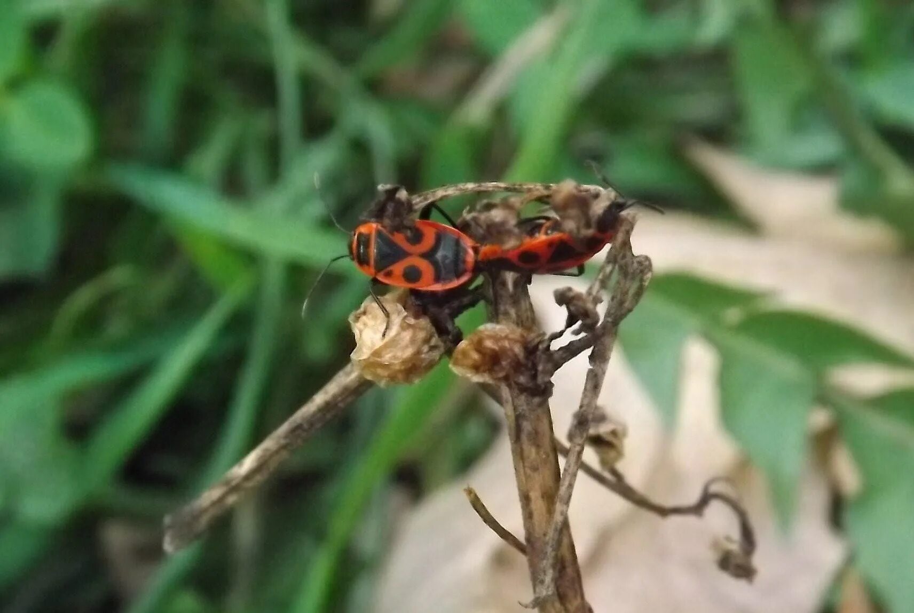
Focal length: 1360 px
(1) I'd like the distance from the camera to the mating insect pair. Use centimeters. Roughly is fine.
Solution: The z-distance from the camera to the mating insect pair is 10 centimetres.
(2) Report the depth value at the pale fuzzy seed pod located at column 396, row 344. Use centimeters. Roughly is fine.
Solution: The z-distance from the camera to the pale fuzzy seed pod located at column 396, row 344 is 10 centimetres.
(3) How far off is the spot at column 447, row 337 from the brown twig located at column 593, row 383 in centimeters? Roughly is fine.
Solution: As the crow flies, the brown twig located at column 593, row 383 to the spot at column 447, row 337 is 1 centimetre.
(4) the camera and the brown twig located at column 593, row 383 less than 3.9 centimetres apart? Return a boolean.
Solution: false
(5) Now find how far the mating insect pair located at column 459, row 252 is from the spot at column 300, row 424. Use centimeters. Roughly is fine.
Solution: The Euclidean distance from the spot at column 300, row 424 to the mating insect pair located at column 459, row 252 measures 2 centimetres.
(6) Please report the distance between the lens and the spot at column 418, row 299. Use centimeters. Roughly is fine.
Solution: From where the picture was taken, the spot at column 418, row 299 is about 10 centimetres away.
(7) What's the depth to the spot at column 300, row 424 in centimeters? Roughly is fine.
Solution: Seen from the camera, the spot at column 300, row 424 lies at a depth of 11 centimetres.
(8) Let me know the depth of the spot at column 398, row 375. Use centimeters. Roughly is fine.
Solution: In this image, the depth of the spot at column 398, row 375 is roughly 10 centimetres.
